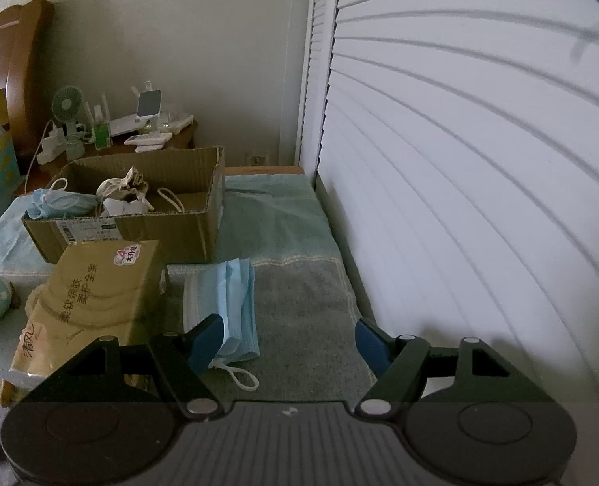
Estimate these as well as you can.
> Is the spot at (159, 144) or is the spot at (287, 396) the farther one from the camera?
the spot at (159, 144)
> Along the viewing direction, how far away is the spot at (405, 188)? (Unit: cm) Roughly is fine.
~21 cm
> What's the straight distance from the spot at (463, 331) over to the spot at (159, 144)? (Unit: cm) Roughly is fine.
~74 cm
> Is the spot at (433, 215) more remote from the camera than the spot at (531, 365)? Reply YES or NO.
YES
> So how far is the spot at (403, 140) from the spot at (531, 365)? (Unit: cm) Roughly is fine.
~18 cm
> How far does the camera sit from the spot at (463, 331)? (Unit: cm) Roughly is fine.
~14 cm
